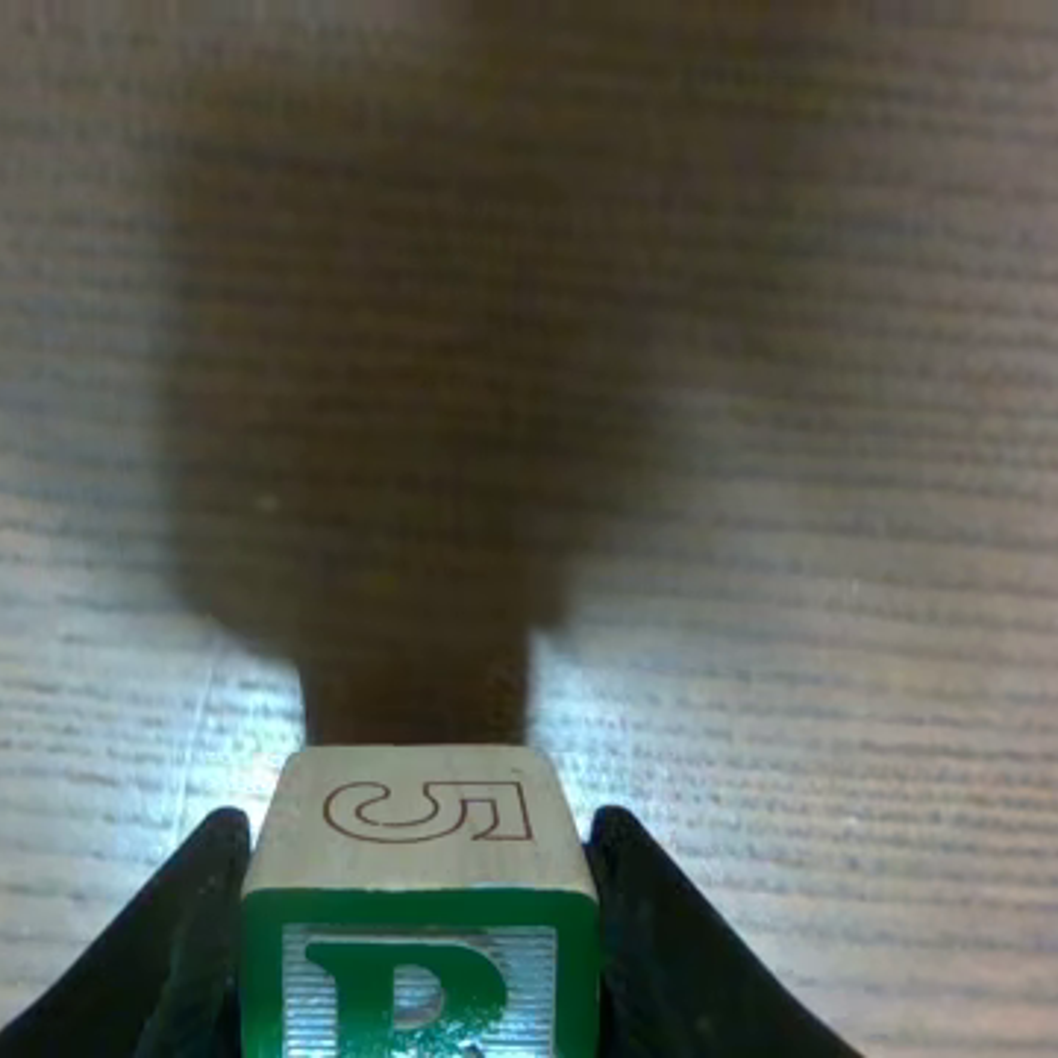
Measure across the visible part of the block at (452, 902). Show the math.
Real size ≈ 2.7 cm
Endpoints: (242, 902), (595, 902)
Size in the image = 595 - 242 = 353 px
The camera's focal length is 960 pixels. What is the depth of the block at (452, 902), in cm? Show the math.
Distance from the camera = focal length × real size / size in the image = 960 × 2.7 / 353 = 7.3 cm
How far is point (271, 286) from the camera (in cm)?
10.4
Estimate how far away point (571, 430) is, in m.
0.11
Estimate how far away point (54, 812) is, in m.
0.12
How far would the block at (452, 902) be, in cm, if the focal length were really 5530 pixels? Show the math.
Distance from the camera = focal length × real size / size in the image = 5530 × 2.7 / 353 = 42.3 cm
